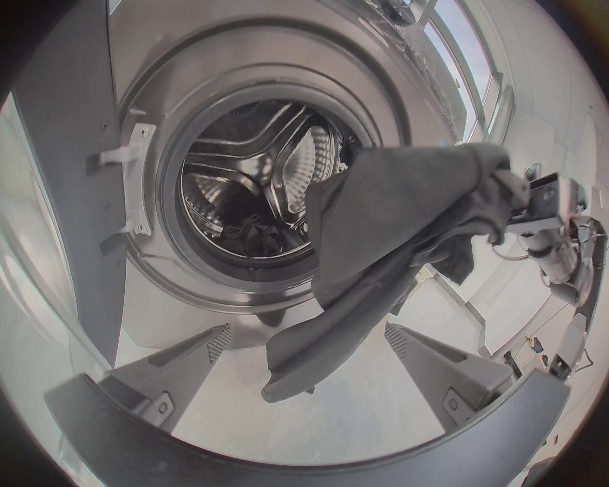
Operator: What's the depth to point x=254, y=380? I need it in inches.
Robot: 14.9 inches
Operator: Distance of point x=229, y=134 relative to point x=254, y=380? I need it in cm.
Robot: 67.8 centimeters
